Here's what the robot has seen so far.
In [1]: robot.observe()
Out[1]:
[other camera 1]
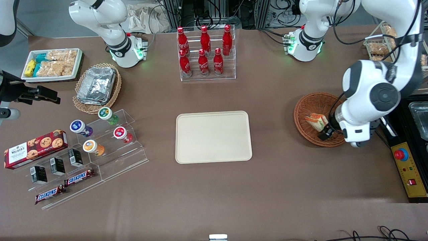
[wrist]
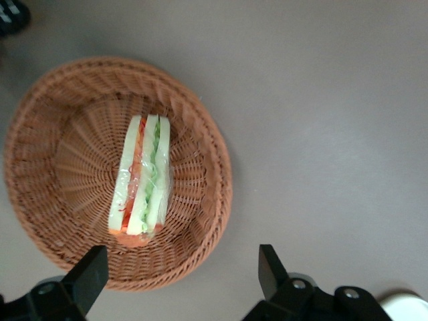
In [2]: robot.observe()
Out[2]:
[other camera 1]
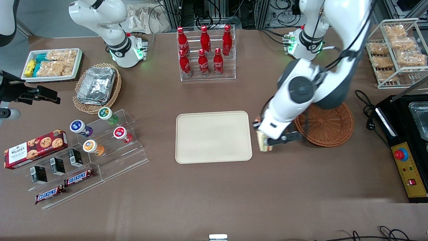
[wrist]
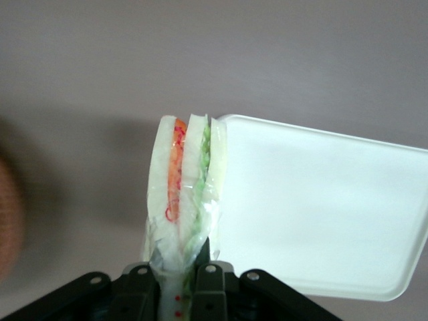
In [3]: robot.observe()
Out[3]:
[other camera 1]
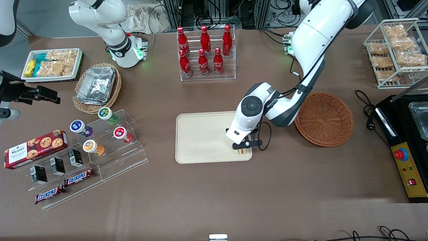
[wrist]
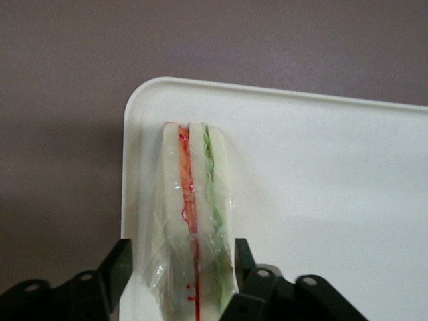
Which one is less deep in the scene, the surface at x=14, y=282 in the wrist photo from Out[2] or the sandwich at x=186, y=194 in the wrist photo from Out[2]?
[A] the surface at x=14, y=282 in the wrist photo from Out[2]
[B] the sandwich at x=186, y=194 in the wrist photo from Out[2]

B

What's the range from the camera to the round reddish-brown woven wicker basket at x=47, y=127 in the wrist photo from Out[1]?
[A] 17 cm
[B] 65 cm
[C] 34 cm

C

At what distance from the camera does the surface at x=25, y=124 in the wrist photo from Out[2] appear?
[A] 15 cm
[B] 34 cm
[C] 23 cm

B

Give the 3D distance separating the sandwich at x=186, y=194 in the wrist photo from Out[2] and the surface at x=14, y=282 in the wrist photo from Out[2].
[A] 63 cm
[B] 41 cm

B

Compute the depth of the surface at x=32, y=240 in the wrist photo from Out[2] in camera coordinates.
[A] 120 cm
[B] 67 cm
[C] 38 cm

C

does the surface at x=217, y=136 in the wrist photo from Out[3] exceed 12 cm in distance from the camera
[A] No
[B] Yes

B

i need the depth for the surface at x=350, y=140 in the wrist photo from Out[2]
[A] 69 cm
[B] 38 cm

B

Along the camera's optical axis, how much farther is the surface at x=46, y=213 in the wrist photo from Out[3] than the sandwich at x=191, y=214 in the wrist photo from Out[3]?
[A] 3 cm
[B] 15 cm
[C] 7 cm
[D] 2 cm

C

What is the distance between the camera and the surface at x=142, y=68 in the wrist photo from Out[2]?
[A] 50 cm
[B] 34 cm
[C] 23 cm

B

